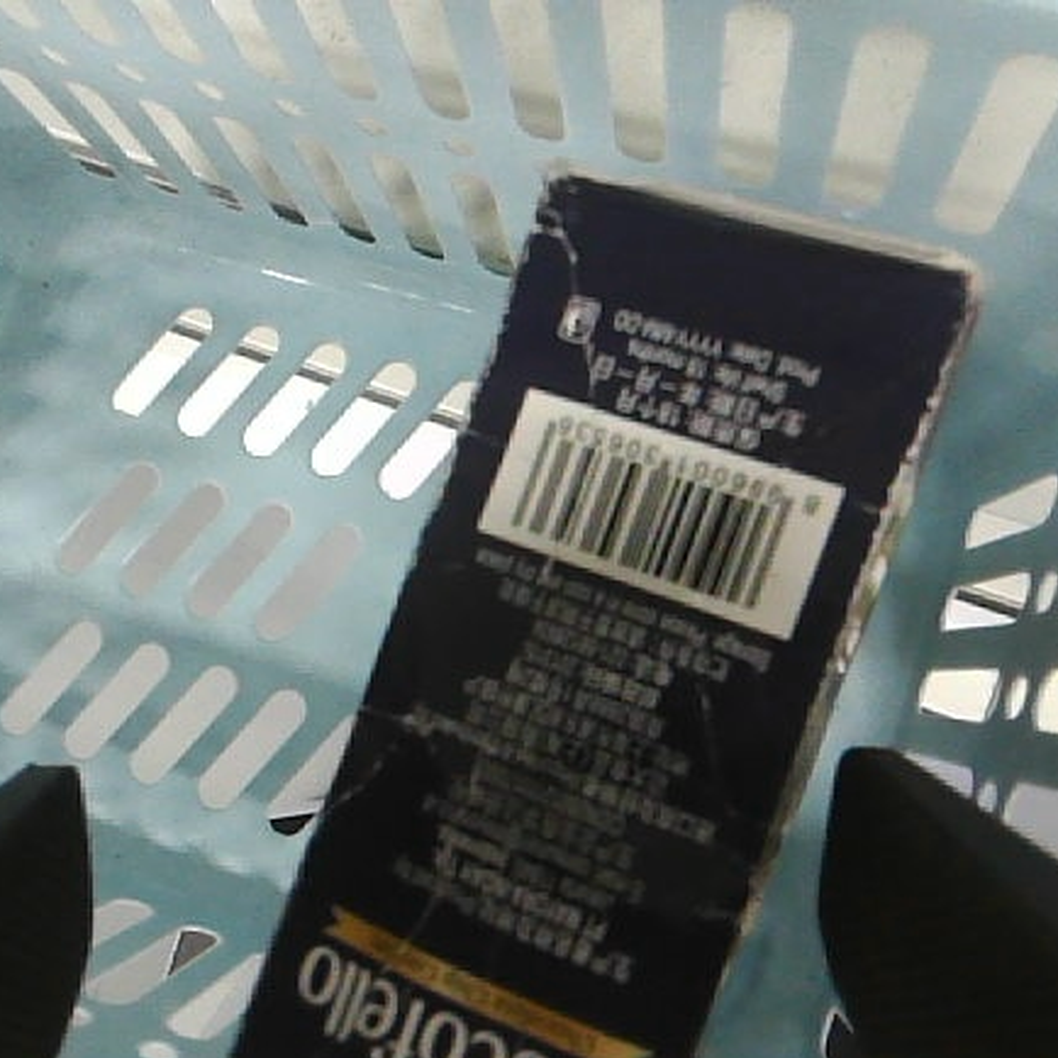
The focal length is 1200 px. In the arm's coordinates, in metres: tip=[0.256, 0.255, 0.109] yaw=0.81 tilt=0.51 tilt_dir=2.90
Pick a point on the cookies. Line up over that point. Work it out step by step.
Cookies: at (647, 708)
Where the gripper would land: (452, 852)
Error right in the picture ≈ 0.019 m
Error up in the picture ≈ 0.015 m
Picture right, in the arm's axes = (cos(yaw), sin(yaw)) = (cos(0.81), sin(0.81)) = (0.689, 0.724)
Picture up, in the arm's axes = (-sin(yaw), cos(yaw)) = (-0.724, 0.689)
Move = error right * picture right + error up * picture up = 0.019 * (0.689, 0.724) + 0.015 * (-0.724, 0.689) = (0.002, 0.024) m
Goal = tip + move = (0.256, 0.255) + (0.002, 0.024) = (0.258, 0.279) m
Length of the move = sqrt(0.002^2 + 0.024^2) = 0.024 m
Lined up before moving (within 0.02 m)? 0.024 >= 0.02, so no
